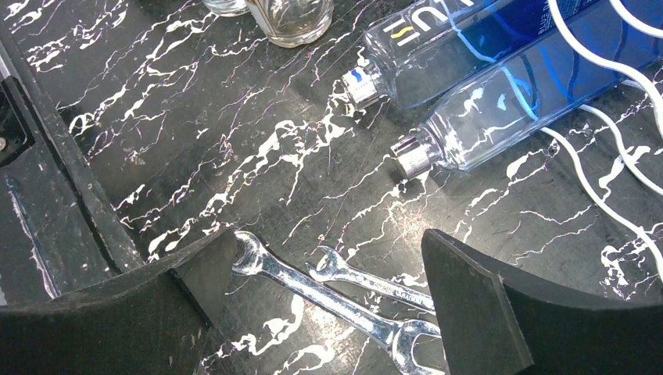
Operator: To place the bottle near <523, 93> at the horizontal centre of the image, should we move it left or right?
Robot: Left
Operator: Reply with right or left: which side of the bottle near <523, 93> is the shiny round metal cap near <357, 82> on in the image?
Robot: Left
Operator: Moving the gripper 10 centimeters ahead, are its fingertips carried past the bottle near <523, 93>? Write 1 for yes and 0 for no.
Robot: 0
